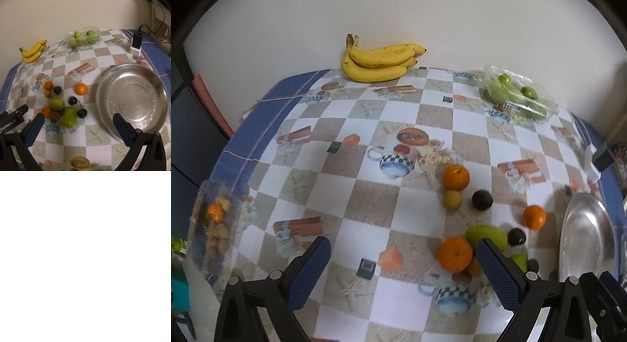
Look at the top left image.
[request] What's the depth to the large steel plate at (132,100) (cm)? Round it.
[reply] About 20 cm from the camera.
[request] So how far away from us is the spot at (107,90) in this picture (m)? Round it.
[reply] Close to 0.23 m.
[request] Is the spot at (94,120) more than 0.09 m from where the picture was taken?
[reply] Yes.
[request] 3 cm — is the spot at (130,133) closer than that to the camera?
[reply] No.
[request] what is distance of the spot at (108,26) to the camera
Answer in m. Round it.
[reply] Maybe 0.40 m.
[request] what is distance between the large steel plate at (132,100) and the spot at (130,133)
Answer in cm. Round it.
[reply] Roughly 17 cm.
